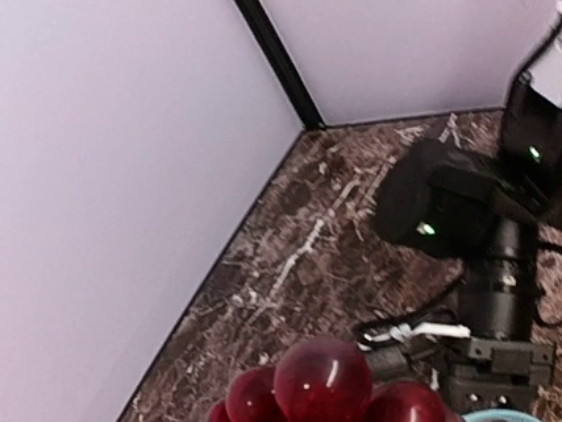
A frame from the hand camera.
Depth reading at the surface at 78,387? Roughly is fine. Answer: ~53 cm
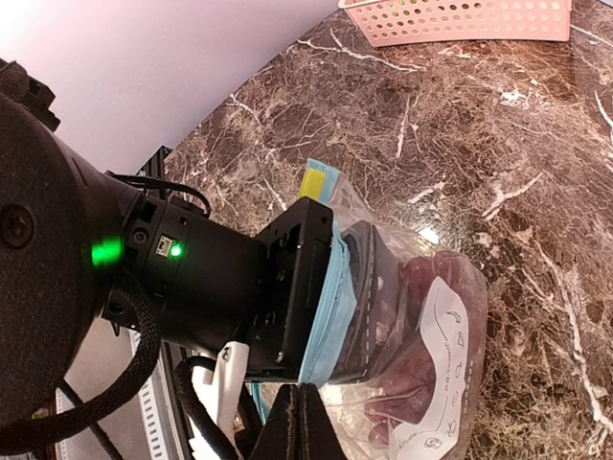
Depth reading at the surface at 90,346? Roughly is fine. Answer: ~51 cm
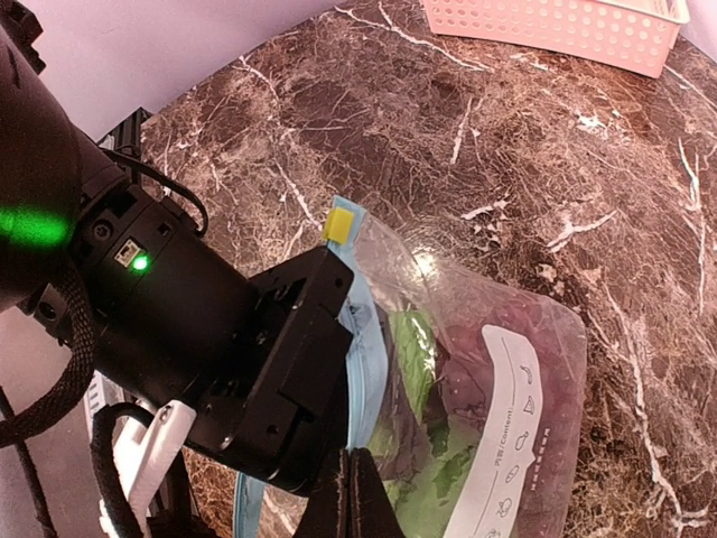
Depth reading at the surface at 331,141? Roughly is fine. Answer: ~37 cm
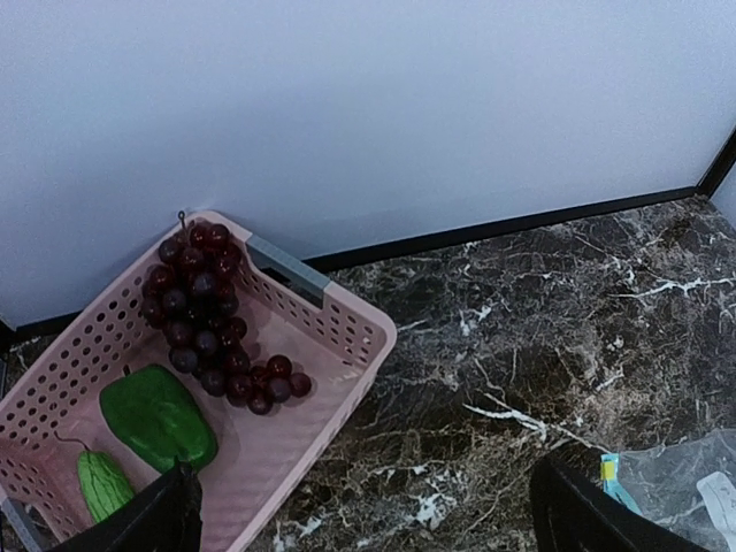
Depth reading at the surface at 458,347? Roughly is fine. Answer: ~35 cm
